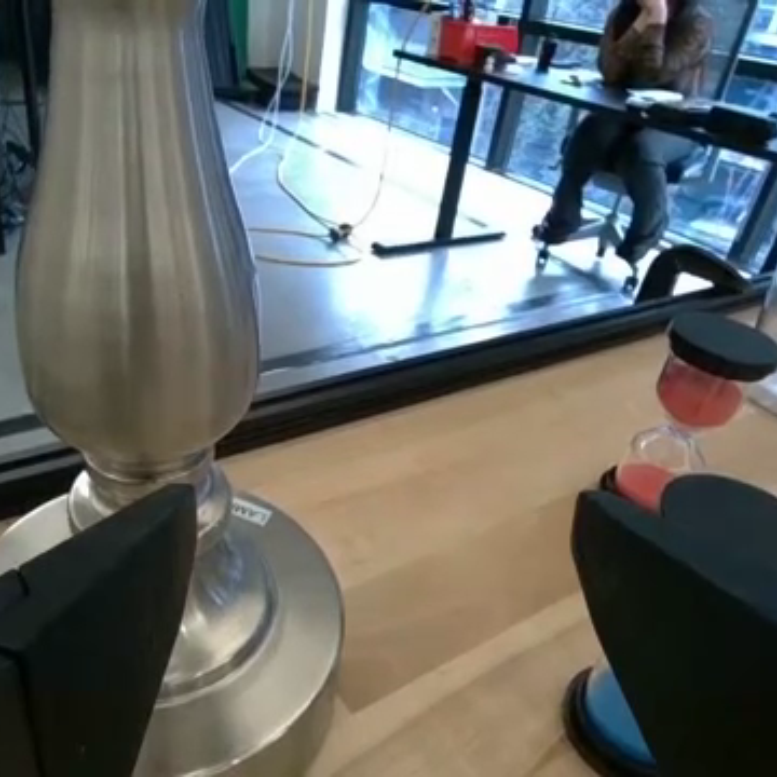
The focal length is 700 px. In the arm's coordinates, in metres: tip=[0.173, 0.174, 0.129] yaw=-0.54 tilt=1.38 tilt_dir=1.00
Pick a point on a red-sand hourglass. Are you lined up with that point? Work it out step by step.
Red-sand hourglass: at (726, 355)
Where the gripper would land if lowered straight down: below the image
Error right in the image: about 0.166 m
Error up in the image: about 0.171 m
Image right, in the arm's axes = (cos(yaw), sin(yaw)) = (cos(-0.54), sin(-0.54)) = (0.858, -0.514)
Image up, in the arm's axes = (-sin(yaw), cos(yaw)) = (0.514, 0.858)
Move = error right * image right + error up * image up = 0.166 * (0.858, -0.514) + 0.171 * (0.514, 0.858) = (0.230, 0.061) m
Goal = tip + move = (0.173, 0.174) + (0.230, 0.061) = (0.403, 0.235) m
Distance to move = sqrt(0.230^2 + 0.061^2) = 0.238 m
Lined up (within 0.02 m)? 0.238 >= 0.02, so no
